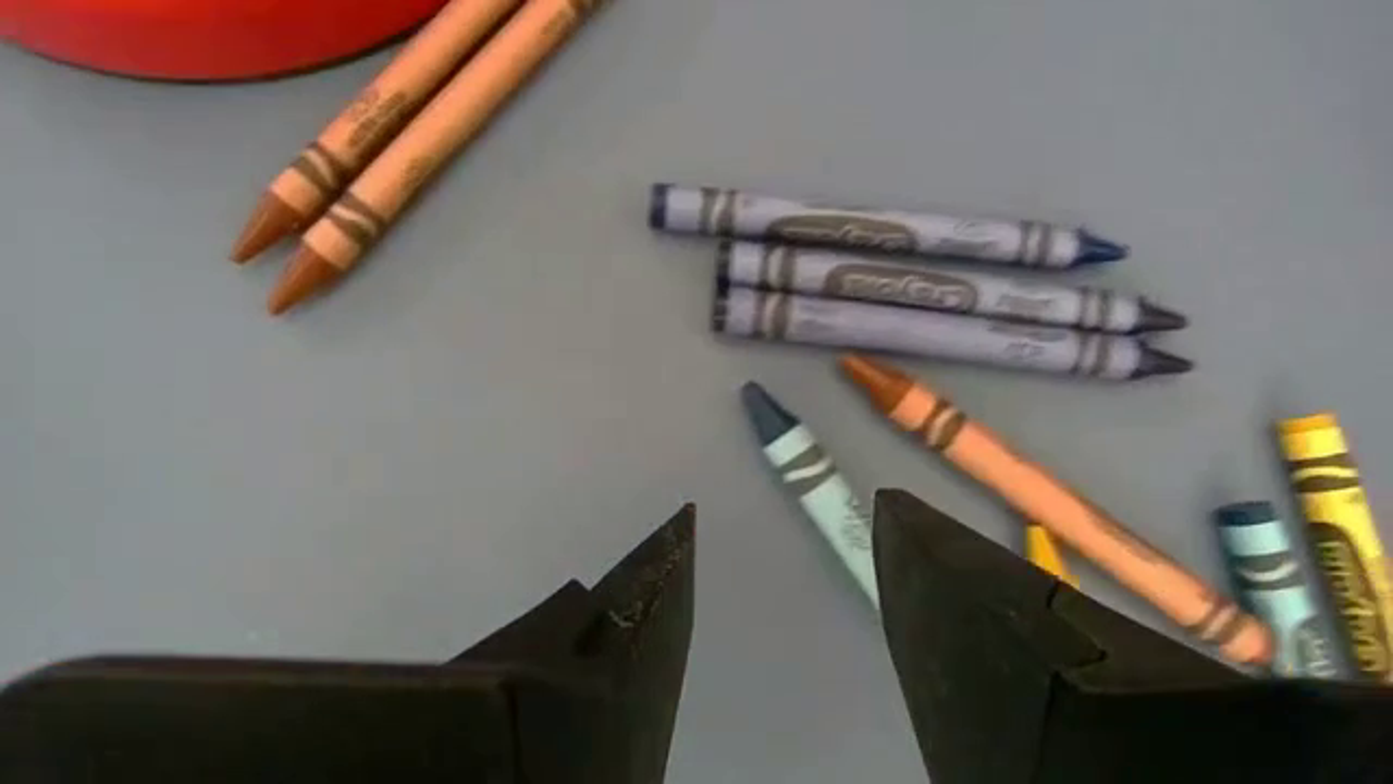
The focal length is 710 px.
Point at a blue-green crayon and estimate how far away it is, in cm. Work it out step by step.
Position in the image: (1254, 536)
Edges: (1251, 607), (1308, 581)
Size in pixels = √((1308 − 1251)² + (607 − 581)²) = 63 px
Real size ≈ 1.1 cm
Depth = focal length × real size ÷ size in pixels = 710 × 1.1 ÷ 63 = 12.4 cm
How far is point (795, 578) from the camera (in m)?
0.126
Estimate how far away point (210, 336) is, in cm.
12.5
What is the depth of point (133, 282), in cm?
12.5
